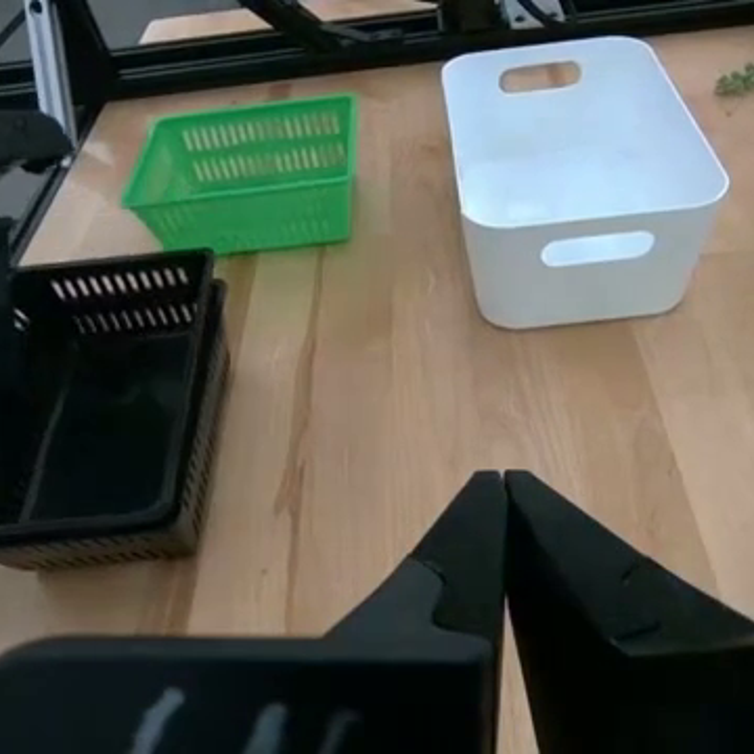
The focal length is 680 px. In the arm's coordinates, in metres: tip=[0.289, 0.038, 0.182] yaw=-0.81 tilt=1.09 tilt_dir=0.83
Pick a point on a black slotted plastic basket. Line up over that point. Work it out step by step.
Black slotted plastic basket: at (65, 484)
Spot straight below the gripper: below the image
Error right in the image ≈ -0.225 m
Error up in the image ≈ 0.132 m
Image right, in the arm's axes = (cos(yaw), sin(yaw)) = (cos(-0.81), sin(-0.81)) = (0.689, -0.724)
Image up, in the arm's axes = (-sin(yaw), cos(yaw)) = (0.724, 0.689)
Move = error right × image right + error up × image up = -0.225 × (0.689, -0.724) + 0.132 × (0.724, 0.689) = (-0.059, 0.254) m
Target = tip + move = (0.289, 0.038) + (-0.059, 0.254) = (0.230, 0.292) m
Distance to move = √((-0.059)² + 0.254²) = 0.261 m
Lined up before moving (within 0.02 m)? 0.261 ≥ 0.02, so no
